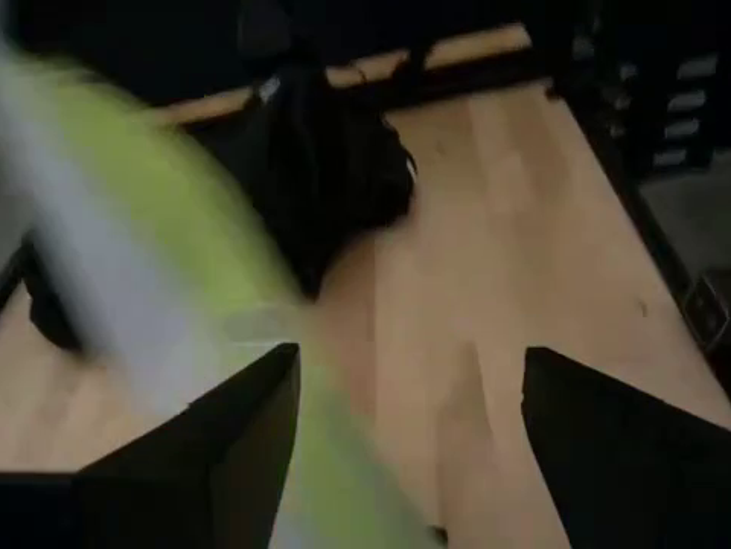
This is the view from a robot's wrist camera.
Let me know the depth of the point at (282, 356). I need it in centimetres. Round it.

10 centimetres

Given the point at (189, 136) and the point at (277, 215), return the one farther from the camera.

The point at (189, 136)

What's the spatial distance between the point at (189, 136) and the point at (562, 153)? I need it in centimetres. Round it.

55 centimetres

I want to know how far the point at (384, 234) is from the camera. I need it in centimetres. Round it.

54 centimetres

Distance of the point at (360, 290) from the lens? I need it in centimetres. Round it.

49 centimetres

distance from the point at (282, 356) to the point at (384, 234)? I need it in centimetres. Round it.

45 centimetres

